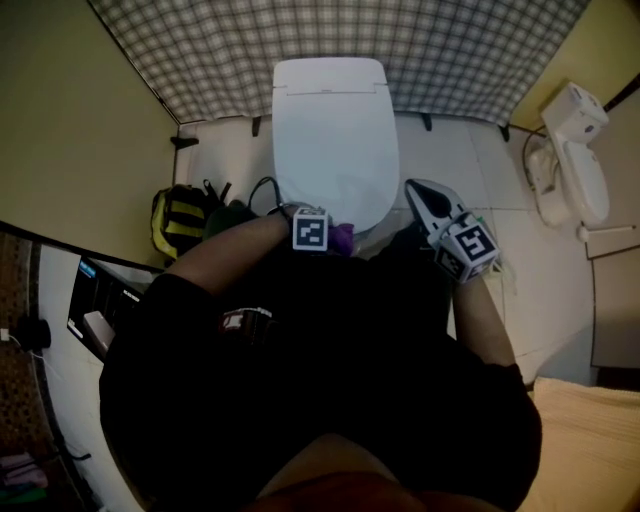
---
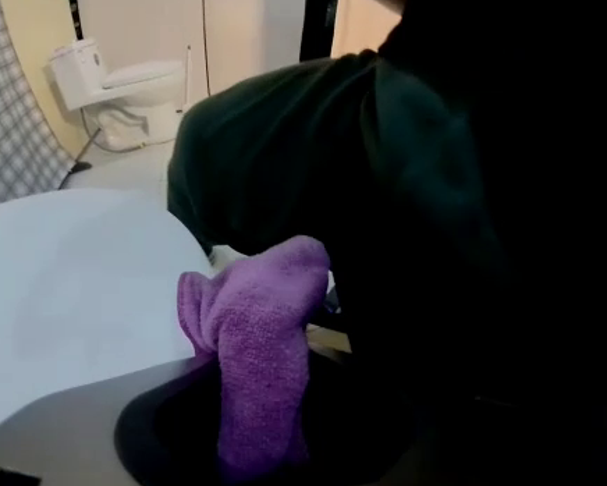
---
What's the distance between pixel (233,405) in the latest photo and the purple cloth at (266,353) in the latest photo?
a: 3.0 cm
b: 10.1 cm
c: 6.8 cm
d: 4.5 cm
a
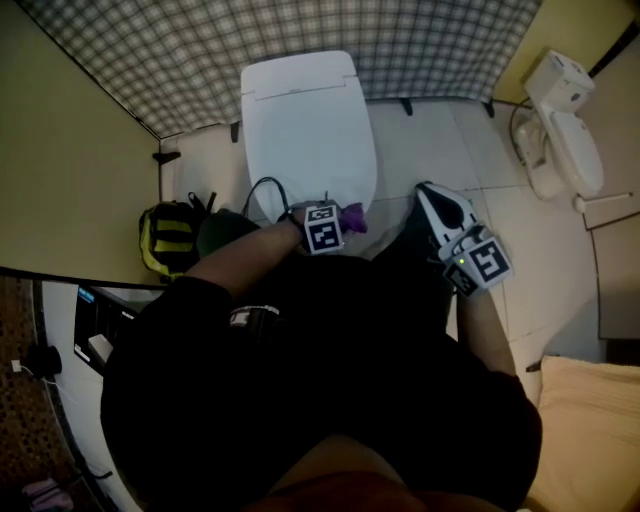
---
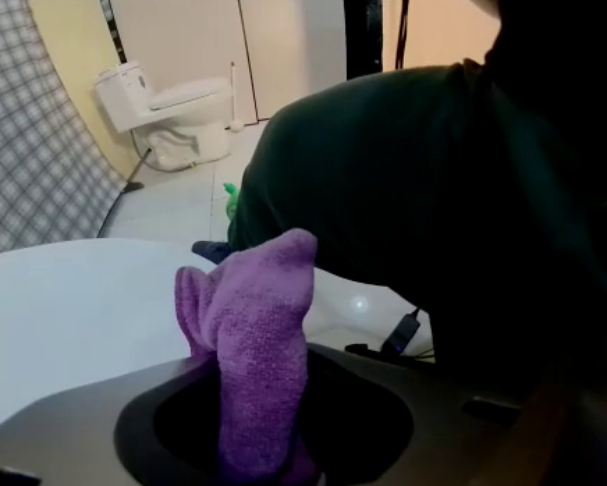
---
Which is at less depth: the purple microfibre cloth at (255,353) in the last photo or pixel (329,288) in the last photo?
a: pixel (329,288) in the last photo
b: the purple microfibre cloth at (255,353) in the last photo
b
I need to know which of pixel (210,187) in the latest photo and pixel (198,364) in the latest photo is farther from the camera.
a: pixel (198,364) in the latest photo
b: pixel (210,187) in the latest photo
b
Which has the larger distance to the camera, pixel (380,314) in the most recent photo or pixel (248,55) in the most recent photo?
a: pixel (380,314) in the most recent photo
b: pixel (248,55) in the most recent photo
b
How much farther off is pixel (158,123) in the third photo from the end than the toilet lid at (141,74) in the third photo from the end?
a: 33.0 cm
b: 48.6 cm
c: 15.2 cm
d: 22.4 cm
d
